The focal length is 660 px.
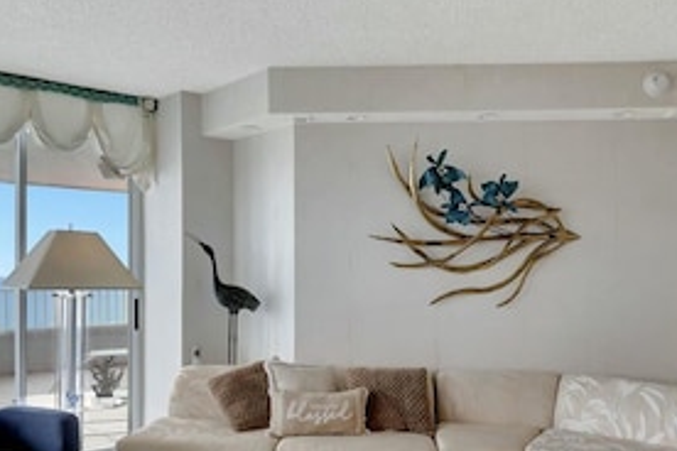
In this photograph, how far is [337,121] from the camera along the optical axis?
163 inches

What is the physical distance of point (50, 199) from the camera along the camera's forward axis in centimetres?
446

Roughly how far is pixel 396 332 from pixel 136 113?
2279 mm

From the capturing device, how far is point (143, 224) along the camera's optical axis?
4.70 metres

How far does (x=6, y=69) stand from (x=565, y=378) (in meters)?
3.68

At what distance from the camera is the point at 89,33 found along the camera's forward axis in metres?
3.44

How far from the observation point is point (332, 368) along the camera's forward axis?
3.63 meters

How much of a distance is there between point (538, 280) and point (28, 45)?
311 centimetres

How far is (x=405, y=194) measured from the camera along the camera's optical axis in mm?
4091

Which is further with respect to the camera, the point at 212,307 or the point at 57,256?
the point at 212,307

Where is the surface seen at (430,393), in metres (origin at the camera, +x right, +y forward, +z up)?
(0.50, 3.55, -0.93)

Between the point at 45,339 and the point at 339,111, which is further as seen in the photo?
the point at 45,339

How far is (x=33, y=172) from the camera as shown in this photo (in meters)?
4.43

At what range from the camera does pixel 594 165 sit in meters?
3.98

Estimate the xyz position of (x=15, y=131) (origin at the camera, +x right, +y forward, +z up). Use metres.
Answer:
(-1.95, 4.12, 0.54)

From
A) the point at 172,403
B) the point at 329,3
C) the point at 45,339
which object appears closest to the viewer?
the point at 329,3

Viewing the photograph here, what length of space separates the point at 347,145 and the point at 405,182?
43 centimetres

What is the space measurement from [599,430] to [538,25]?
6.68 feet

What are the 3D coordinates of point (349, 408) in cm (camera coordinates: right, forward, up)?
(6, 332, -95)

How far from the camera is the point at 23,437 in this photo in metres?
2.93

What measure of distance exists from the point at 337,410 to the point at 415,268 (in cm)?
111

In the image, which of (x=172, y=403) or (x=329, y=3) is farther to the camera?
(x=172, y=403)

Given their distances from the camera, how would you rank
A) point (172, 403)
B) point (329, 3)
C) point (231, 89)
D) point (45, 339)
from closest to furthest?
1. point (329, 3)
2. point (172, 403)
3. point (231, 89)
4. point (45, 339)
